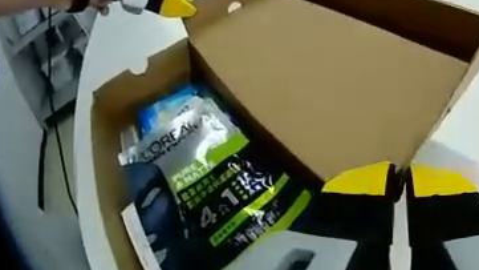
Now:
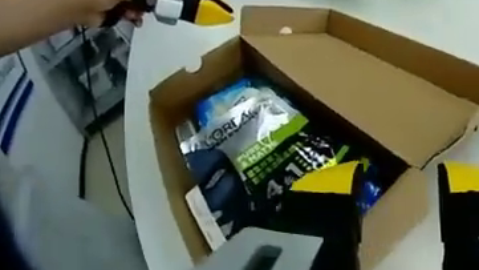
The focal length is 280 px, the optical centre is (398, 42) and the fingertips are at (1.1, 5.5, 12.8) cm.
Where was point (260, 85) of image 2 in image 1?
[205, 95]
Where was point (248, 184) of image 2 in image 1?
[182, 208]
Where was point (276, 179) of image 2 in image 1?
[210, 206]
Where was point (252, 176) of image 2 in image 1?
[187, 199]
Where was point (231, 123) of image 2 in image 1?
[170, 135]
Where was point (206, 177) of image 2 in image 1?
[142, 195]
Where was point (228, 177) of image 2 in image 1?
[163, 198]
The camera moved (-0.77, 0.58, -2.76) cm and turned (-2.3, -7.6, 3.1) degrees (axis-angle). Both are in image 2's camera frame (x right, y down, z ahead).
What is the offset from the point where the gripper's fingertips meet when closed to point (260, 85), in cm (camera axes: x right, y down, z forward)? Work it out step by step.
Match in image 1: (205, 95)
Lens distortion: too large to triangulate
Estimated depth ≈ 31.1 cm
Right of the camera ≈ -16.9 cm
Down from the camera ≈ 5.4 cm
From the fingertips = (right, down, depth) - fingertips = (-16.9, 5.4, 31.1) - (1.1, 5.5, 12.8) = (-18.0, -0.1, 18.3) cm
Between the fingers? no
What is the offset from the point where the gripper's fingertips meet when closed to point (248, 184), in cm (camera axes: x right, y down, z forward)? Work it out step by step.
Match in image 1: (182, 208)
Lens distortion: too large to triangulate
Estimated depth ≈ 16.8 cm
Right of the camera ≈ -11.2 cm
Down from the camera ≈ 10.6 cm
From the fingertips = (right, down, depth) - fingertips = (-11.2, 10.6, 16.8) - (1.1, 5.5, 12.8) = (-12.3, 5.1, 4.0) cm
Between the fingers? no
